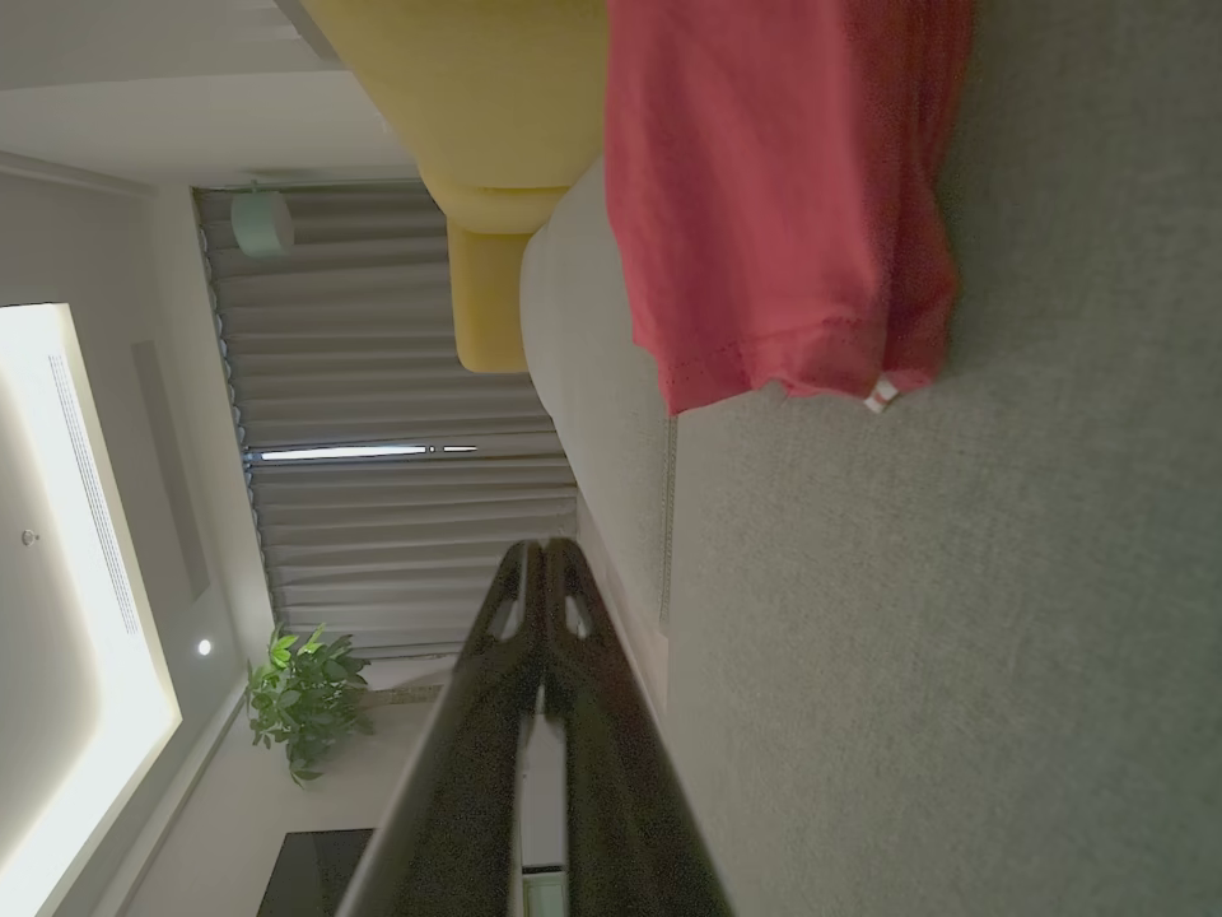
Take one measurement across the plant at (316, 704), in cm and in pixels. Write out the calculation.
Actual size: about 56.5 cm
Edges: (250, 710), (358, 701)
Size in the image = sqrt((358 - 250)^2 + (710 - 701)^2) = 108 px
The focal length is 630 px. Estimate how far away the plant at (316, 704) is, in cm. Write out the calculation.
Depth = focal length * actual size / size in the image = 630 * 56.5 / 108 = 329.6 cm
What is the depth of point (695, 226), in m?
0.191
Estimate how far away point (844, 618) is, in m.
0.196
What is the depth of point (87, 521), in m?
2.964
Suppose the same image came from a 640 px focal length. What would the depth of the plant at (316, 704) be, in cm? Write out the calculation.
Depth = focal length * actual size / size in the image = 640 * 56.5 / 108 = 334.8 cm
